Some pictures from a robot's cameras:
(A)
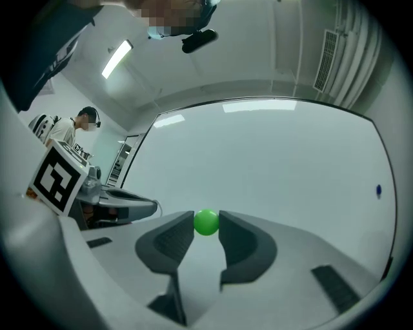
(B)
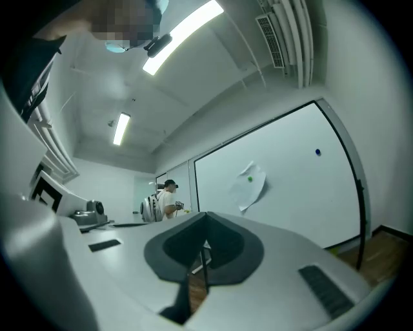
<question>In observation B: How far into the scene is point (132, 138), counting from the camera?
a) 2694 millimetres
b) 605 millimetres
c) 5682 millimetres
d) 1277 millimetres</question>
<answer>a)</answer>
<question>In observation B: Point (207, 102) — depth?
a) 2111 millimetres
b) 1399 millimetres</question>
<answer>a)</answer>
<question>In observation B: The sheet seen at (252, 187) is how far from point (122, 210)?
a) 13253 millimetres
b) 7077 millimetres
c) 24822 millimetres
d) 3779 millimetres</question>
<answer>d)</answer>
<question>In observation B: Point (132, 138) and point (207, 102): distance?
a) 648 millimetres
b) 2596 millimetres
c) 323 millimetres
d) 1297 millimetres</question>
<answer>b)</answer>
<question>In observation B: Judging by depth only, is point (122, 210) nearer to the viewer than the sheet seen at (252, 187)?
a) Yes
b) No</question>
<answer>b)</answer>
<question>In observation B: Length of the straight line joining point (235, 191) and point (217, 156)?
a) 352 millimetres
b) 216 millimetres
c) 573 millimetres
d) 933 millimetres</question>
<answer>a)</answer>
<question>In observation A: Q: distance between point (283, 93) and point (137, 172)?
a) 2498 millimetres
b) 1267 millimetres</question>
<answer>a)</answer>
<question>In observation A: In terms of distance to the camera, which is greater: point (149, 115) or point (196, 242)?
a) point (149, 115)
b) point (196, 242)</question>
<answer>a)</answer>
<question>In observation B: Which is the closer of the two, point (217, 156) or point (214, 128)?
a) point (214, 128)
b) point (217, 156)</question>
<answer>b)</answer>
